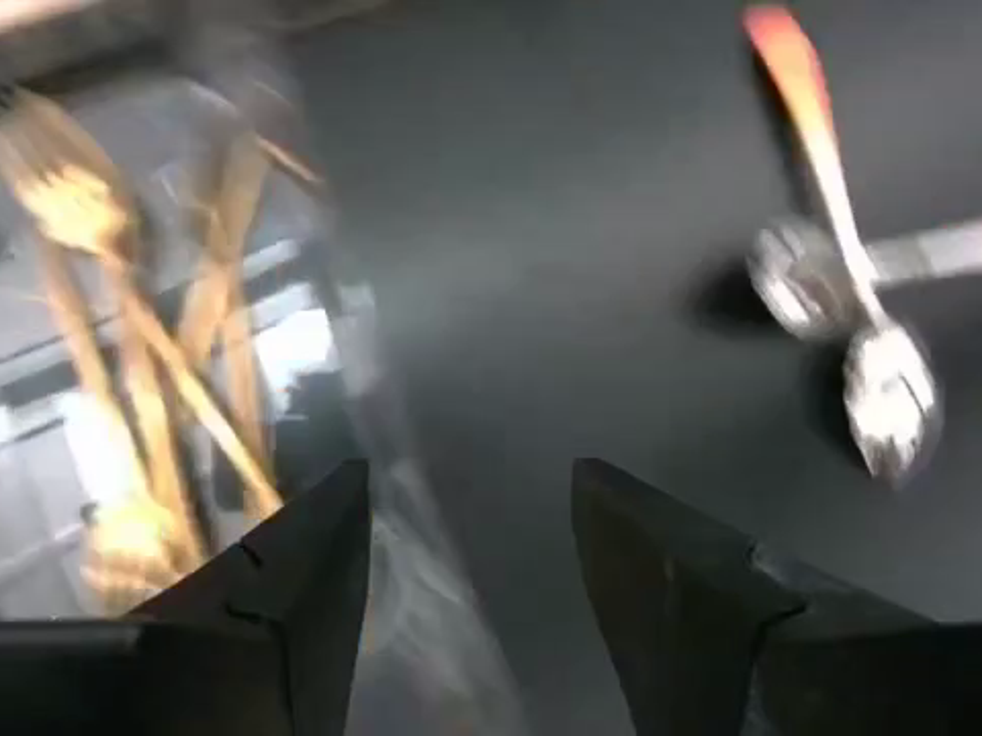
> How far is the silver spoon @ (890, 389) from my fingertips (cm)? Round it. Tell me briefly.
The distance separating the silver spoon @ (890, 389) from the fingertips is 25 centimeters.
